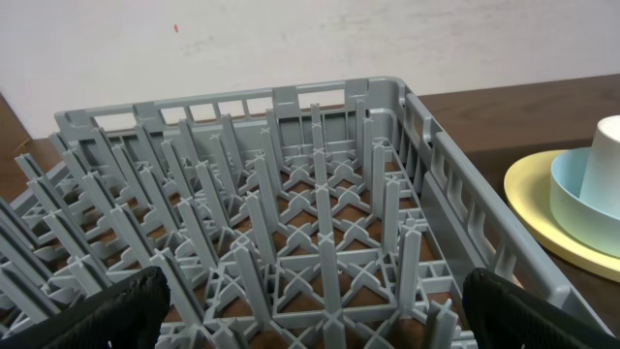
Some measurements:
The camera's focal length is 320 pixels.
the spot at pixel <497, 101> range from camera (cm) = 54
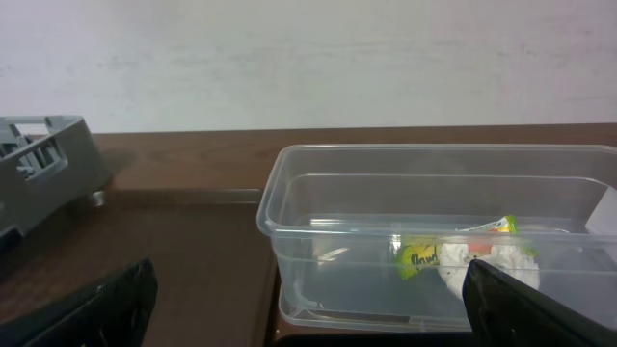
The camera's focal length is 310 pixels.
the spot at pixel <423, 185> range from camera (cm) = 32
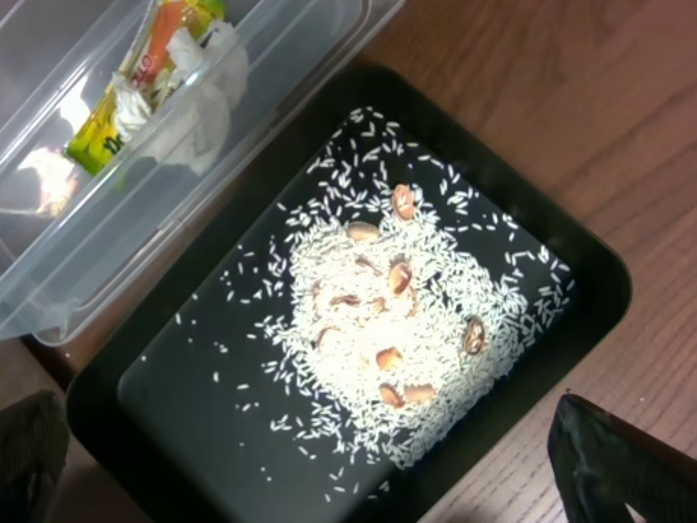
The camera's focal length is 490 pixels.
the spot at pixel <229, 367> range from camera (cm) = 30
